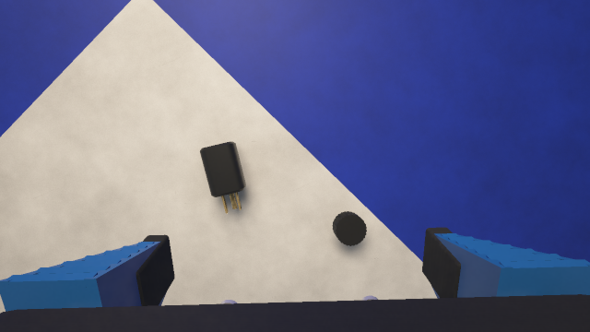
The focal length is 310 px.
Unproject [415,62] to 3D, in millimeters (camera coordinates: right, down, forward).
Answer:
(120, -104, 312)

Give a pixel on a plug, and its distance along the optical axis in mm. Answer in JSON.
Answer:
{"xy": [224, 171], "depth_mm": 275}

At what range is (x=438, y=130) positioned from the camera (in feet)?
1.044

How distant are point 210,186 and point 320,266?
13.7cm

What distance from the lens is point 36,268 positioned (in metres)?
0.297

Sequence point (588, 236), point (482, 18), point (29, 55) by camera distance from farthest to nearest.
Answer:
point (588, 236)
point (482, 18)
point (29, 55)

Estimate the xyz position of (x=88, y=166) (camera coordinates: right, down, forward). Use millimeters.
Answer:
(-195, 0, 293)

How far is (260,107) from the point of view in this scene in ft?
0.988

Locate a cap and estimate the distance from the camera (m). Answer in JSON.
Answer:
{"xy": [349, 228], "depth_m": 0.298}

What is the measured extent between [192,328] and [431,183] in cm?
30.6

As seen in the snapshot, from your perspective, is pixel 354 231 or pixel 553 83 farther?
pixel 553 83

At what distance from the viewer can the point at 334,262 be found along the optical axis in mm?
317

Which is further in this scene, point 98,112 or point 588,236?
point 588,236

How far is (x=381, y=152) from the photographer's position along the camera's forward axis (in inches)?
12.42

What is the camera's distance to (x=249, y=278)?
1.024 ft

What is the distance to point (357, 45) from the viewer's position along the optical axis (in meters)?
0.306

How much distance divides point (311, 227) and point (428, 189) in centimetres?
12.7

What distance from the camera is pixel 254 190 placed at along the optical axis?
0.306 metres

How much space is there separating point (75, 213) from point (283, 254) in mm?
203
